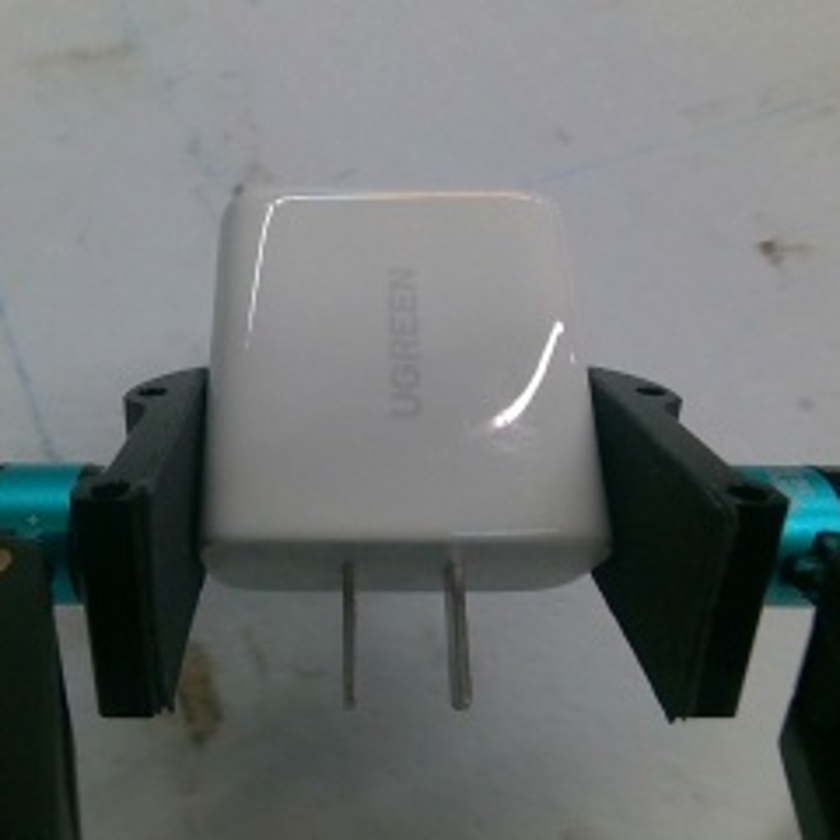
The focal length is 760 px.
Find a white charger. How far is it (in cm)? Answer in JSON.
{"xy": [404, 481], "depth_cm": 8.9}
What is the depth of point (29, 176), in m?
0.17
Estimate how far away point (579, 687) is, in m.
0.13
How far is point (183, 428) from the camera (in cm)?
8.9
